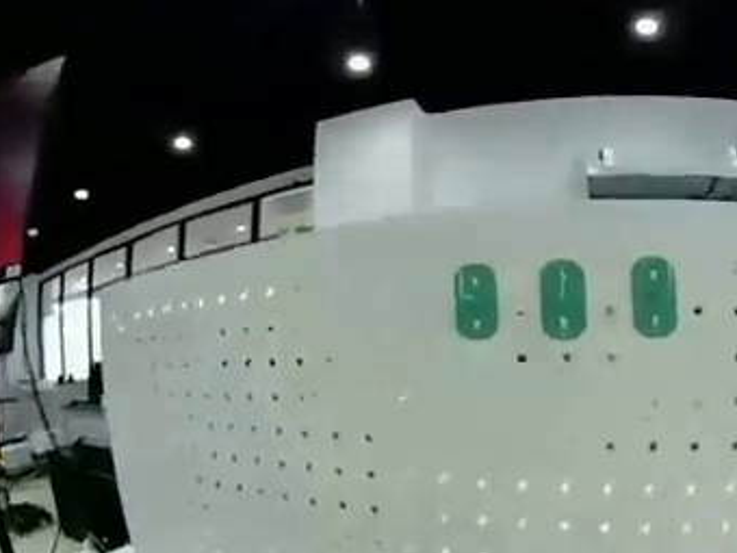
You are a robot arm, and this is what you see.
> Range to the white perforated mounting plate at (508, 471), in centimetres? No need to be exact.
approx. 24 cm
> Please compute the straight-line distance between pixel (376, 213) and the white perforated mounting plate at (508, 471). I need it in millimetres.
approx. 2588 mm
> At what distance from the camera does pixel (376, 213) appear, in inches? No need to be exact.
approx. 110 in
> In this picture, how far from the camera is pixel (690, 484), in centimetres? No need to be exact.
approx. 19 cm
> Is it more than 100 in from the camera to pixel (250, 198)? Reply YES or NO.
YES
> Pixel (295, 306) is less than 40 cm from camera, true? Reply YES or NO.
YES
